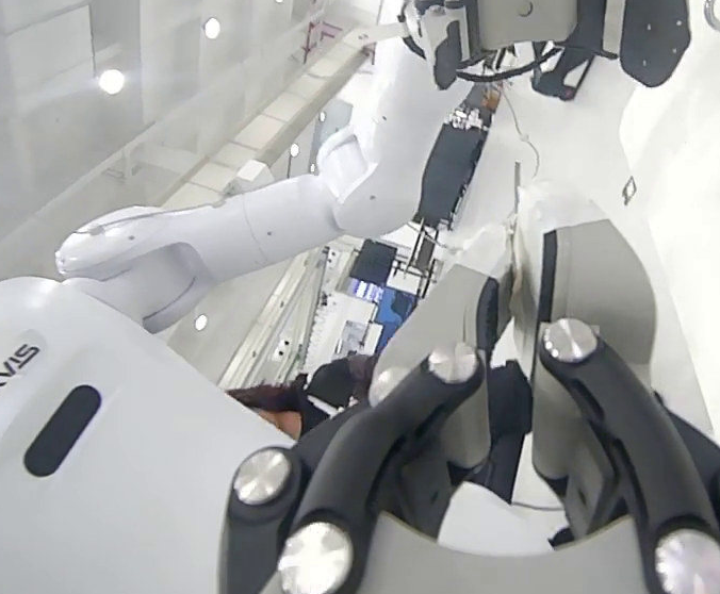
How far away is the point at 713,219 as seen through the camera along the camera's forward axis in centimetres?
33.4

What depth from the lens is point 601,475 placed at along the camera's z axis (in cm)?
7.6

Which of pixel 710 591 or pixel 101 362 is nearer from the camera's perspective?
pixel 710 591

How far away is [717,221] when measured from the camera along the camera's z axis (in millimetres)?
327

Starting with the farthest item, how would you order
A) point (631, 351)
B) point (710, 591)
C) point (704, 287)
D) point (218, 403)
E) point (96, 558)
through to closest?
point (218, 403) → point (96, 558) → point (704, 287) → point (631, 351) → point (710, 591)

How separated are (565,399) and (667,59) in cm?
20.5

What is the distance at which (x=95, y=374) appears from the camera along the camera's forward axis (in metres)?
0.462

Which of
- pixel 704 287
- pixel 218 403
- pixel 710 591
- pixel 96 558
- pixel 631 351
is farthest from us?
pixel 218 403

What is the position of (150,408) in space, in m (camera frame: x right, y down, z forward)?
(-0.164, 0.087, 0.476)

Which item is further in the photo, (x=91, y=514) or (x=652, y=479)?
(x=91, y=514)

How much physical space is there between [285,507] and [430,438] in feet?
0.073

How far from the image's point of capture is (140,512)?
0.436 metres

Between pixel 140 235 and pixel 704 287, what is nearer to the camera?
pixel 704 287

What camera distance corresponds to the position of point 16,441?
1.334 feet

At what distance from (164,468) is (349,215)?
0.269m

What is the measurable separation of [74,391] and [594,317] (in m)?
0.439

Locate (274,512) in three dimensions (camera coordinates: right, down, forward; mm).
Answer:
(-11, 28, 77)

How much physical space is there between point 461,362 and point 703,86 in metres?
0.462

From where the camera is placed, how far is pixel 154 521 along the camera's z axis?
439mm

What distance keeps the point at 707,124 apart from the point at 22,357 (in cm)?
56.7

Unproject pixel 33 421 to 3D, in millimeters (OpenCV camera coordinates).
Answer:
(-221, 83, 418)

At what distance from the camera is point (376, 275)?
16.125 feet

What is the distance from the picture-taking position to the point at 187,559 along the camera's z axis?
440 mm
